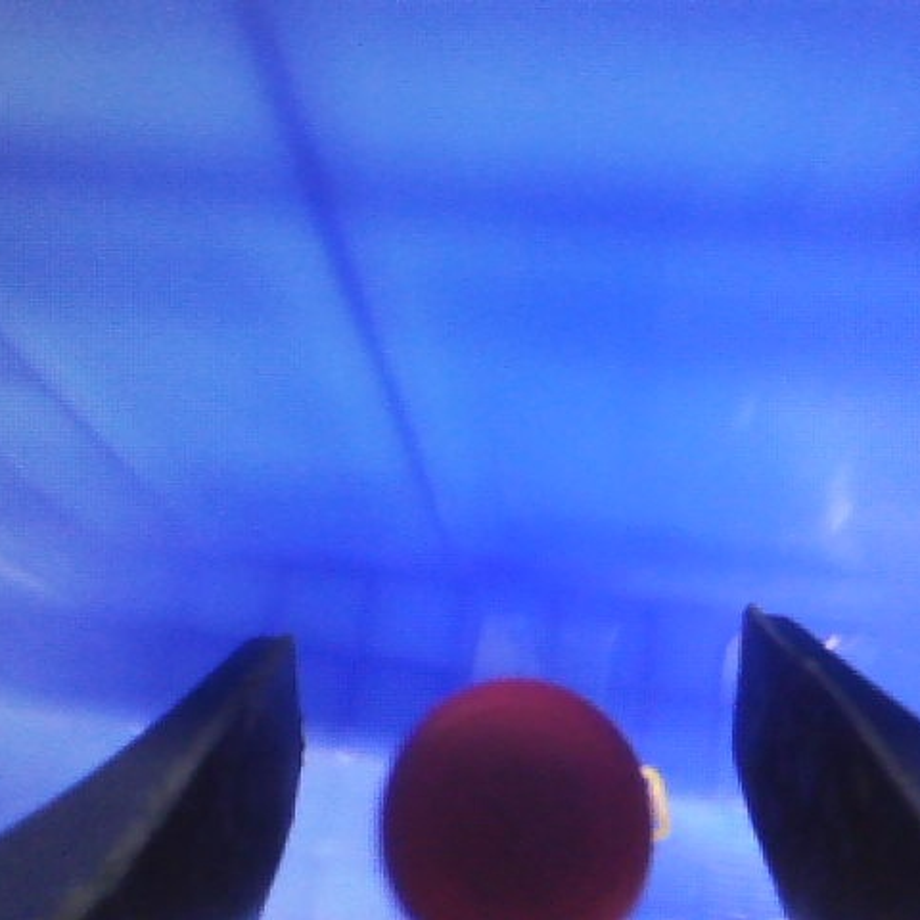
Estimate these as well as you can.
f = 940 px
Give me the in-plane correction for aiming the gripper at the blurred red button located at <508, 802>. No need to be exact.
Move the gripper 0 cm left and 3 cm down.
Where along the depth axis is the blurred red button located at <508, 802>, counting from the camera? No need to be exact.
It's about 14 cm away.
